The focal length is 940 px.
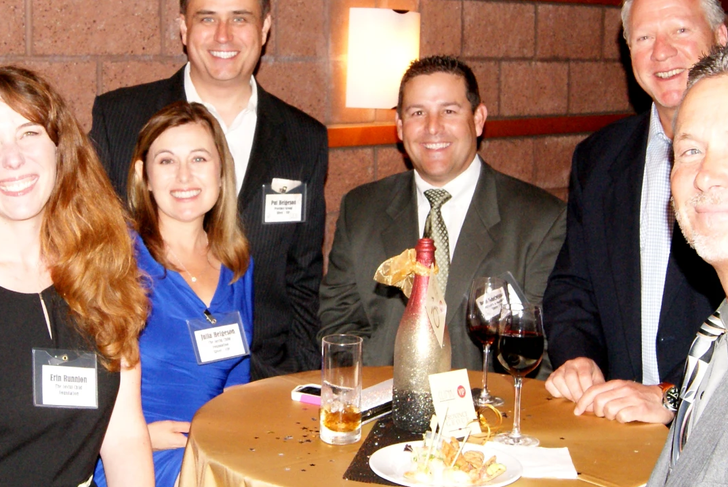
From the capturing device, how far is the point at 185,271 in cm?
276

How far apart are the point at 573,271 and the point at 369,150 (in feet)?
5.77

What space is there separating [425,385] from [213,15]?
159 centimetres

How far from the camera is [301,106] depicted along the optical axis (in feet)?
13.5

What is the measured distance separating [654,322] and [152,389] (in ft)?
4.53

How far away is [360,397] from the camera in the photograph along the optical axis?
2.05 meters

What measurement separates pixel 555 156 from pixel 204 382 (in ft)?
10.4

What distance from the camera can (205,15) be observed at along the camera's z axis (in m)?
3.06

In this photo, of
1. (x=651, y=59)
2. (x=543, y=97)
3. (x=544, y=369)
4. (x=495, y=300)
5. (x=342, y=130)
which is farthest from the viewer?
(x=543, y=97)

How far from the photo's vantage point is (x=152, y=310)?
8.67 feet

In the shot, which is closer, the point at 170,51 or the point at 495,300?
the point at 495,300

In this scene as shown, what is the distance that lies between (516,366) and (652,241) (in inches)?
33.4

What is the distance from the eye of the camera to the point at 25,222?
2.14 meters

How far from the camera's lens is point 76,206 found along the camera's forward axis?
7.20 feet

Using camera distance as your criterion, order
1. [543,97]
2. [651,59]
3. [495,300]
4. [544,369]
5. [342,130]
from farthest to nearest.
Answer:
[543,97] → [342,130] → [544,369] → [651,59] → [495,300]

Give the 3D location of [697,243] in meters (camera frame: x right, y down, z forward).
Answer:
(0.48, 0.00, 1.43)

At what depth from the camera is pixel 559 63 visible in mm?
5250

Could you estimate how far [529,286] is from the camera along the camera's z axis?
3.16 metres

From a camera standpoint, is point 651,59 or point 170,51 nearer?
point 651,59

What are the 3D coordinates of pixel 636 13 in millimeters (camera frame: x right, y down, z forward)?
(728, -623, 2579)

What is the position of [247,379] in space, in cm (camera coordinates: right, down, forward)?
(-35, 41, 287)

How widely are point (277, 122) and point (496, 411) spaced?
1508mm

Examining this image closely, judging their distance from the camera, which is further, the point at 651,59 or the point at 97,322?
the point at 651,59
